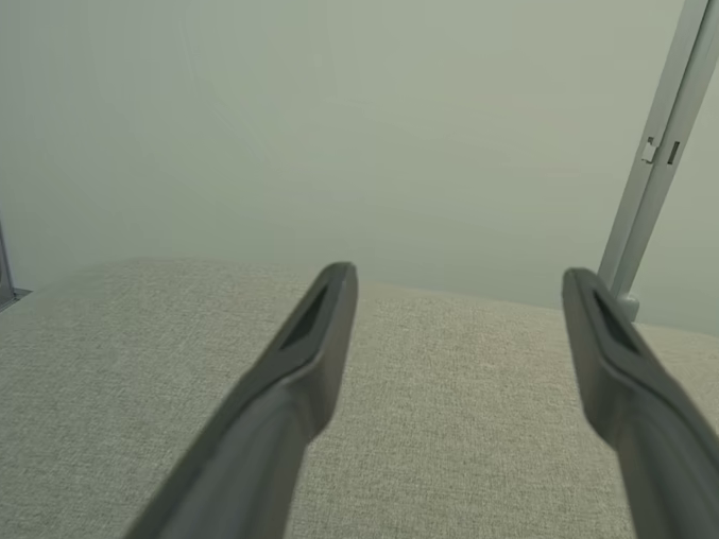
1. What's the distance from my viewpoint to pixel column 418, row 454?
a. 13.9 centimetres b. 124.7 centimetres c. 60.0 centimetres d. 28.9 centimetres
d
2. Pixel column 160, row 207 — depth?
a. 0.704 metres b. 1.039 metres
a
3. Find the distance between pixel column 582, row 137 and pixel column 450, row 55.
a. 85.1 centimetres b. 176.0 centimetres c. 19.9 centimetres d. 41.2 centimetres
c
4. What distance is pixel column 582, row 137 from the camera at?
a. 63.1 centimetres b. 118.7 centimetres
a
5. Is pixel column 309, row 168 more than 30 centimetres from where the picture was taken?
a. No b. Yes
b
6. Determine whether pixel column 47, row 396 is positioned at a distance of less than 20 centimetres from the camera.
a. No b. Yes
a
